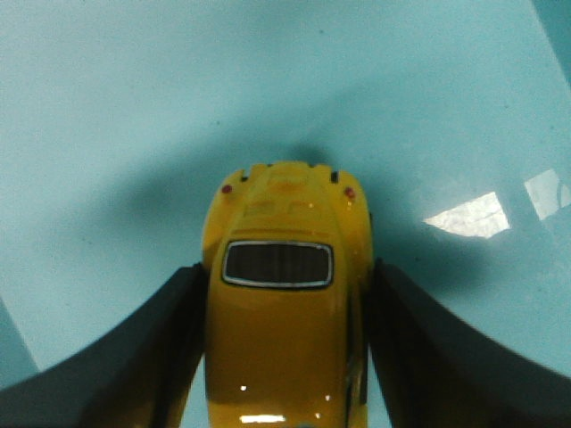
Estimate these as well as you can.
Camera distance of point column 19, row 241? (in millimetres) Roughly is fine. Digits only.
173

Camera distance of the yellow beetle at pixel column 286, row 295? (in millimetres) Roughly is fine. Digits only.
100

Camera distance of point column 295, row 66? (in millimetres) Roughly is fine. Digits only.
151

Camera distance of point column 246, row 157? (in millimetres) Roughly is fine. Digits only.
157

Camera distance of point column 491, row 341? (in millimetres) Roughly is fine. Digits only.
80

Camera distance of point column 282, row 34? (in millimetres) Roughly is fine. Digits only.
150

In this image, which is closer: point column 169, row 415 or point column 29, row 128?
point column 169, row 415

